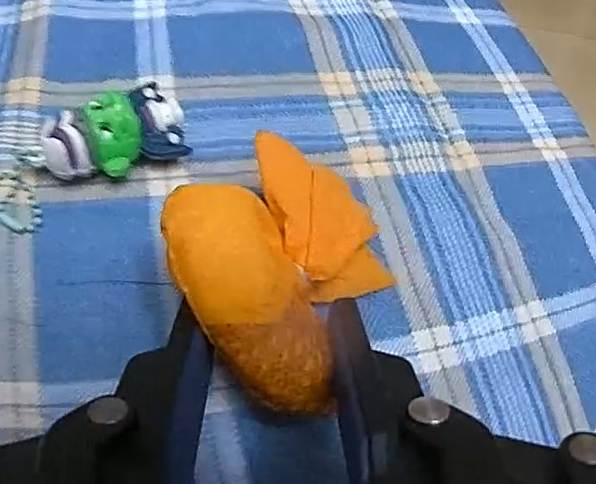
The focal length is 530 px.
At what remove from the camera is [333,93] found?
0.189m

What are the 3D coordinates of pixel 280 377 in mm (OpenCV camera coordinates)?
(-3, 28, 108)

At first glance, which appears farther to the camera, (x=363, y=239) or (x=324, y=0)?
(x=324, y=0)

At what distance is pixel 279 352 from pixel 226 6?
15.6 cm

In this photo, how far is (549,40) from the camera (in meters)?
1.340

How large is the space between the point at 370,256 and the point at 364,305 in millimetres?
15

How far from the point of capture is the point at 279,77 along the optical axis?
18.8 centimetres

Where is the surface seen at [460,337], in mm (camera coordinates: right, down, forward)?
(48, 29, 152)

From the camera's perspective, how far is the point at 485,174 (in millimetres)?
186

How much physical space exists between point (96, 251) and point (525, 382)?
13.2 centimetres

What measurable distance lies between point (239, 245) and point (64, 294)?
2.32 inches

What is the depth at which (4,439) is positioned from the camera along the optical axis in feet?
0.360

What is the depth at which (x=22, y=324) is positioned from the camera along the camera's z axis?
4.92 inches

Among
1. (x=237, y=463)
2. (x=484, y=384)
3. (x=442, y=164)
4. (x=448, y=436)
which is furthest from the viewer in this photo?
(x=442, y=164)

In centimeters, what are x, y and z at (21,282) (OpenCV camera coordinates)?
(-7.5, 1.3, 13.0)

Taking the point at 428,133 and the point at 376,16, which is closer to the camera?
the point at 428,133

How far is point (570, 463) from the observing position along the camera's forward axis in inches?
2.66

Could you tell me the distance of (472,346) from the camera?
0.498ft

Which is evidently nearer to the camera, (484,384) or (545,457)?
(545,457)

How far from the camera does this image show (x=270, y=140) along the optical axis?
13.8 cm

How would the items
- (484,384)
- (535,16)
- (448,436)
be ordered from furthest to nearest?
(535,16), (484,384), (448,436)

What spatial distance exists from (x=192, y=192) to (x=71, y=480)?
6.6cm

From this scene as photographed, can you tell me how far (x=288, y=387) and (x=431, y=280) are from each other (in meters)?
0.069
